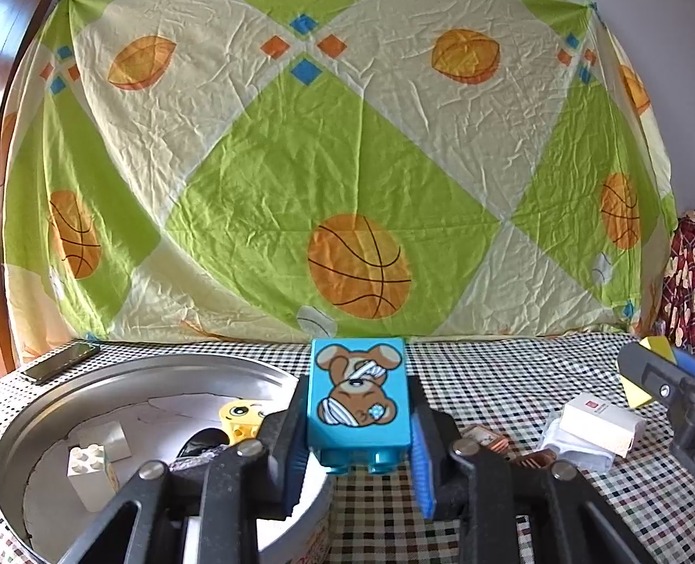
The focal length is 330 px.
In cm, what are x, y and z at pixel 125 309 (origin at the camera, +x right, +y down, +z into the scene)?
(-38.5, 4.2, 47.8)

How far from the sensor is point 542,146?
18.76 inches

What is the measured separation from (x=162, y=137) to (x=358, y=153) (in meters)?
0.315

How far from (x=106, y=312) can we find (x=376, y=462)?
570 mm

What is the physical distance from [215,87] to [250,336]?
0.414 m

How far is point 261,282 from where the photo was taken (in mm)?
495

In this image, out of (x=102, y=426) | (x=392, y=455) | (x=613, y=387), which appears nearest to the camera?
(x=392, y=455)

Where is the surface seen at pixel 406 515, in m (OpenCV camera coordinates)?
(0.040, 0.163, 0.186)

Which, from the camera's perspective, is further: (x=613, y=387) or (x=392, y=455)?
(x=613, y=387)

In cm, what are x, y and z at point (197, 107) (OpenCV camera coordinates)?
(-23.5, -27.7, 42.7)

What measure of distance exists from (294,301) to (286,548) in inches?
16.13

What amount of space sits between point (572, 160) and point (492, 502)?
641 millimetres

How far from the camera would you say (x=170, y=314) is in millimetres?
498

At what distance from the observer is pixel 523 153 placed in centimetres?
47.7

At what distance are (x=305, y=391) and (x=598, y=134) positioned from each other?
28.58 inches

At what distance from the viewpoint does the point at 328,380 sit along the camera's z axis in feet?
0.335

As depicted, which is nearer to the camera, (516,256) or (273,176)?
(273,176)

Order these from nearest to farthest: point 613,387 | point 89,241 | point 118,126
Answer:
point 613,387 < point 118,126 < point 89,241

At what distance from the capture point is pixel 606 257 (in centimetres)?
51.1

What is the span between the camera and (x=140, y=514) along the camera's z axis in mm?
48

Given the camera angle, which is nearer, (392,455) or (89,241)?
(392,455)

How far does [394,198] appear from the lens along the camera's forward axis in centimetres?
47.6

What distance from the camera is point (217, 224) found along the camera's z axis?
18.30 inches
